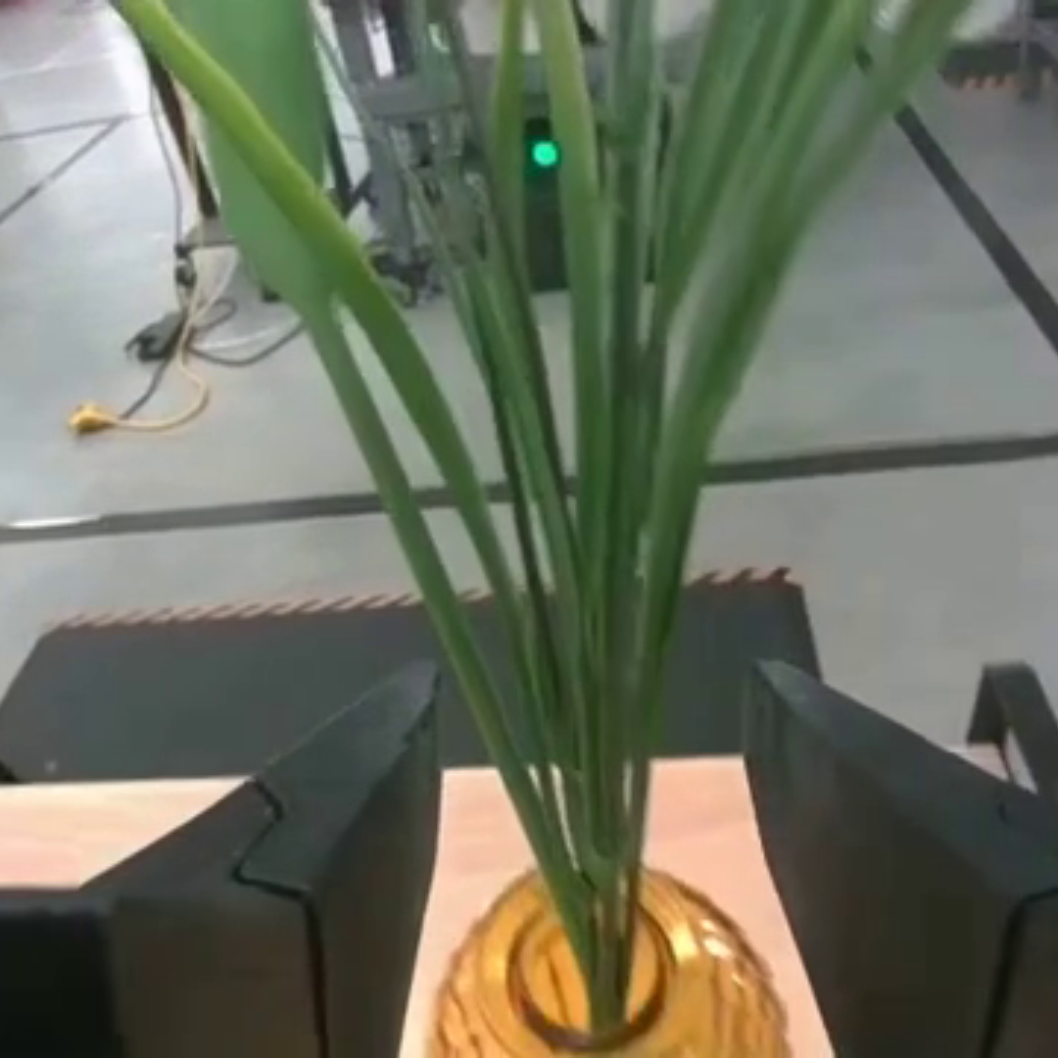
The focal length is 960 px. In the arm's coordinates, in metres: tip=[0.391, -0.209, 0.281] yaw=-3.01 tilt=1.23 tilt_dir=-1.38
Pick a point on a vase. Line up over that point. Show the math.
Vase: at (512, 994)
Where the gripper would land: (623, 863)
Gap right in the image ~ -0.022 m
Gap up in the image ~ 0.000 m
Image right, in the arm's axes = (cos(yaw), sin(yaw)) = (cos(-3.01), sin(-3.01)) = (-0.991, -0.131)
Image up, in the arm's axes = (-sin(yaw), cos(yaw)) = (0.131, -0.991)
Move = gap right * image right + gap up * image up = -0.022 * (-0.991, -0.131) + 0.000 * (0.131, -0.991) = (0.022, 0.003) m
New position = tip + move = (0.391, -0.209) + (0.022, 0.003) = (0.413, -0.206) m
Length of the move = sqrt(0.022**2 + 0.003**2) = 0.022 m
Lined up already (within 0.02 m)? 0.022 >= 0.02, so no
